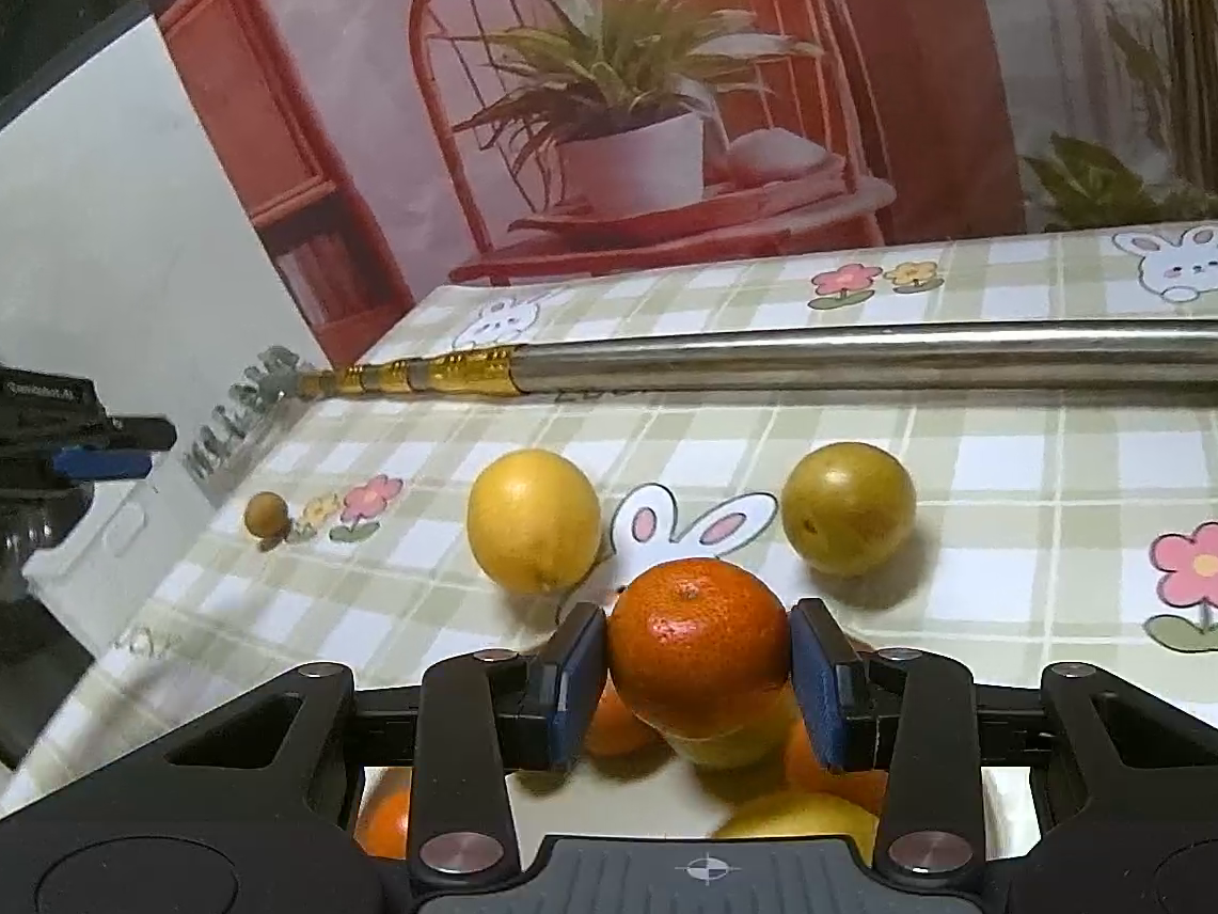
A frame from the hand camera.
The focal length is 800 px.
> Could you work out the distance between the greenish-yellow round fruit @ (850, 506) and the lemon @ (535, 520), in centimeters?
about 11.0 cm
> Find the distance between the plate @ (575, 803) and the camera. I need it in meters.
about 0.242 m
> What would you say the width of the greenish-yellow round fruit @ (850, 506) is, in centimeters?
about 4.9 cm
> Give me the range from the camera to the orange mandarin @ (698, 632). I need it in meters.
about 0.122 m
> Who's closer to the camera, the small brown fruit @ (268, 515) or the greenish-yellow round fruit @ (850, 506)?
the greenish-yellow round fruit
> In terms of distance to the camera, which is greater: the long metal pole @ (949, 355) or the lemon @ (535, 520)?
the long metal pole
